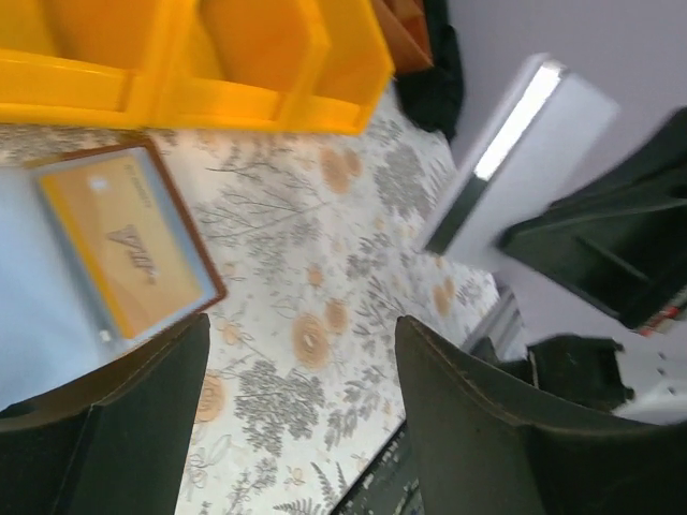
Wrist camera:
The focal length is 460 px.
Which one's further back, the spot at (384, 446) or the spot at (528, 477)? spot at (384, 446)
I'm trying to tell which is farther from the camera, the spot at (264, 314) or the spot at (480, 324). spot at (480, 324)
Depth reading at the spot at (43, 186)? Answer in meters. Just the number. 0.200
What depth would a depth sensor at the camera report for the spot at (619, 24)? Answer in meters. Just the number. 0.677
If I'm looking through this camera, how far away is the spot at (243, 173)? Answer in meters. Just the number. 0.329
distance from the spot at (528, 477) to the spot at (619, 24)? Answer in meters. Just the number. 0.798
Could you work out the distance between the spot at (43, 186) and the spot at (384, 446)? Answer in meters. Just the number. 0.315
